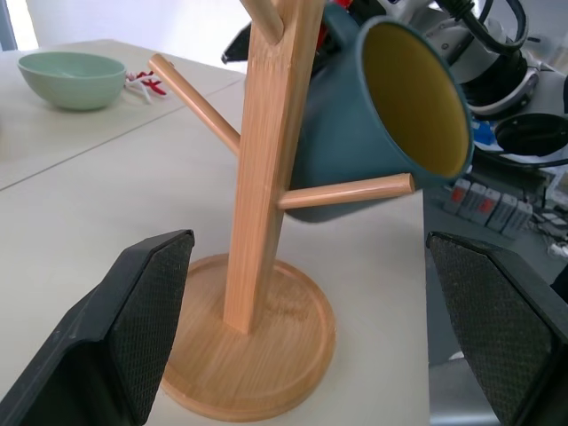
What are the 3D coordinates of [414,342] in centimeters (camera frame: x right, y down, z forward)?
(9.7, 9.6, 26.0)

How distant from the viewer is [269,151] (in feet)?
0.512

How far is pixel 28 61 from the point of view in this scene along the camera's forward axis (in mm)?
459

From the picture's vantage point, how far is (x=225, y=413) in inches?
7.44

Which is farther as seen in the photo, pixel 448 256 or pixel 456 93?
pixel 456 93

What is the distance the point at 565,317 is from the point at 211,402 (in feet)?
0.584

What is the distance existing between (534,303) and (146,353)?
0.075m

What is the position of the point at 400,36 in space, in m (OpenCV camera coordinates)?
(0.058, -0.088, 0.172)

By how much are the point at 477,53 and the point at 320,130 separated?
0.723 ft

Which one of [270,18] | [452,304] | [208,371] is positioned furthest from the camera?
[208,371]

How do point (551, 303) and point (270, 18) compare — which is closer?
point (551, 303)

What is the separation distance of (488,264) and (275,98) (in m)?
0.102

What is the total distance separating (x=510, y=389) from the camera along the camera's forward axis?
0.068 meters

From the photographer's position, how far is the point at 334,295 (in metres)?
0.286

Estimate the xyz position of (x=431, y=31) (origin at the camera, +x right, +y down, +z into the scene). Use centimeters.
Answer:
(12.1, -15.0, 28.3)

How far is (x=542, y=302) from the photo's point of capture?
64 millimetres

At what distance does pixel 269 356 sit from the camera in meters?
0.218

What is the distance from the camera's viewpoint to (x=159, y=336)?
0.076m

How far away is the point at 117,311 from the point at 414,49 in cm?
18.2

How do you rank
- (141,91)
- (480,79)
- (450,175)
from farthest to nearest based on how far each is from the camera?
(141,91) > (480,79) > (450,175)

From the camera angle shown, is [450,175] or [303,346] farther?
[303,346]

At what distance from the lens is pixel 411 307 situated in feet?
0.944

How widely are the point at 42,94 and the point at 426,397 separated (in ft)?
1.756
